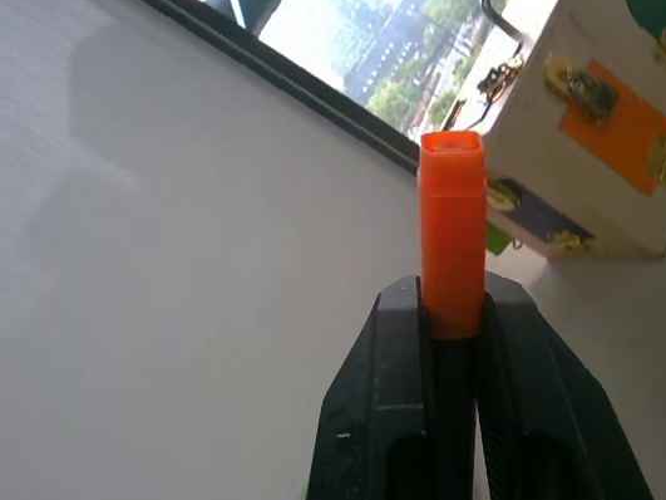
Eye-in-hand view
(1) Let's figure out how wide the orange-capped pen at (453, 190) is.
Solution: 0.4 inches
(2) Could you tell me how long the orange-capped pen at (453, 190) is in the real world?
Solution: 1.4 inches
